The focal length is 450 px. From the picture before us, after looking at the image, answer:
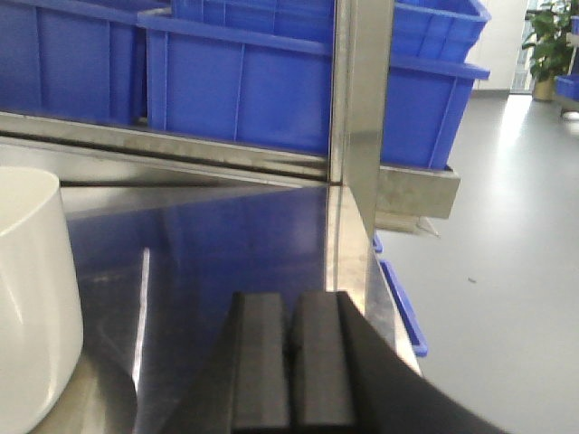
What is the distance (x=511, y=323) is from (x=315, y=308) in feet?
5.04

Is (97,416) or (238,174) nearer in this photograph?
(97,416)

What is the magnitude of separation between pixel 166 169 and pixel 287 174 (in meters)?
0.16

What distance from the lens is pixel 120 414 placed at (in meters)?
0.25

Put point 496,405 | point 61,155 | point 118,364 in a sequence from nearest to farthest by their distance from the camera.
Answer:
point 118,364 < point 61,155 < point 496,405

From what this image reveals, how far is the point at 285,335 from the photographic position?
9.8 cm

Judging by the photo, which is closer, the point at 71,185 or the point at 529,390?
the point at 71,185

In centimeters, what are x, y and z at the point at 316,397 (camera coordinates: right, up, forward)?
(0.5, -3.5, 8.1)

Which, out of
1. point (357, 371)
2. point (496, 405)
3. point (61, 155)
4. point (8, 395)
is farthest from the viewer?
point (496, 405)

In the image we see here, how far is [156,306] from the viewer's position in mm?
344

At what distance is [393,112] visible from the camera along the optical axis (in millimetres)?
625

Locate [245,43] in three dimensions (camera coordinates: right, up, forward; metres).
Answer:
(-0.055, 0.202, 0.573)

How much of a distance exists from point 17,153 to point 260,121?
317mm

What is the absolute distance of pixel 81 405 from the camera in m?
0.26

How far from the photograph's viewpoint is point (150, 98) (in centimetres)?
60.2

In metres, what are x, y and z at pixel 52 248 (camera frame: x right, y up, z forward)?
(-0.123, -0.024, 0.233)

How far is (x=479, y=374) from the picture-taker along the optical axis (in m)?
1.22

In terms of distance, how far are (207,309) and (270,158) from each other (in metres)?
0.30

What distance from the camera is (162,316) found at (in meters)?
0.33

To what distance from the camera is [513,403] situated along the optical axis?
112.4 cm

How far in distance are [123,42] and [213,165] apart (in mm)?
199

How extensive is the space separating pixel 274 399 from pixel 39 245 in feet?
0.61

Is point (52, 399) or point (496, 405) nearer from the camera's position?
point (52, 399)
